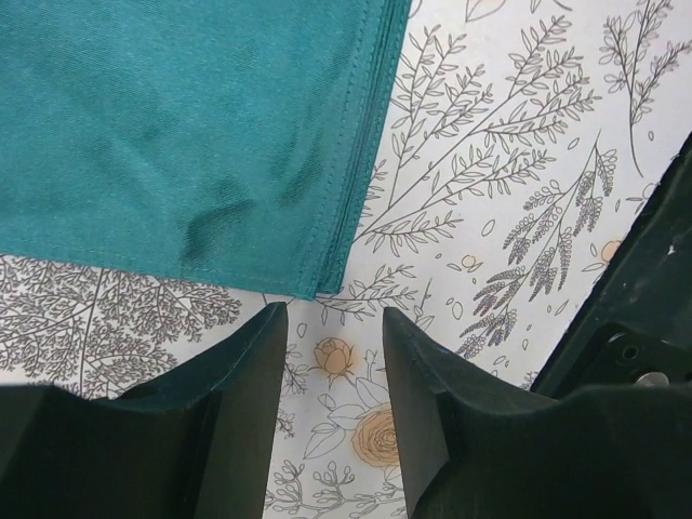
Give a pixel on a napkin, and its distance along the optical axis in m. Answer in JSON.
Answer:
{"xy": [184, 130], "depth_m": 0.152}

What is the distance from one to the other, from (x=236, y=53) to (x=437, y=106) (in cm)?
7.6

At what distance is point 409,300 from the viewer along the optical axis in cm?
18.8

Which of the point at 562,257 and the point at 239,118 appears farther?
the point at 562,257

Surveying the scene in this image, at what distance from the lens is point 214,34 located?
5.66 inches

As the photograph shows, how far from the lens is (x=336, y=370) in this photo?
0.645 ft

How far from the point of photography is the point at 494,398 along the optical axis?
0.070 m

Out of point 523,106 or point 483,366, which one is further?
point 483,366

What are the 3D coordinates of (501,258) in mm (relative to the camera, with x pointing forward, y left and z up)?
(186, -72, 2)

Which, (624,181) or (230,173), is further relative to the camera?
(624,181)

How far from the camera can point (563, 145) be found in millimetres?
171

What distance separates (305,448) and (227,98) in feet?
0.536

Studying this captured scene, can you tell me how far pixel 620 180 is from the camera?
0.179 meters

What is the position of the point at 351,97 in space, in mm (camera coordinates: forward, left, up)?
(152, -5, 59)

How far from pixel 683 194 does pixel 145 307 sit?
23.8cm

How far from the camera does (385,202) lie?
0.565ft

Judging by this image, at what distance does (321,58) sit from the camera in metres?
0.148

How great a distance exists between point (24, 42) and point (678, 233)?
0.889 feet
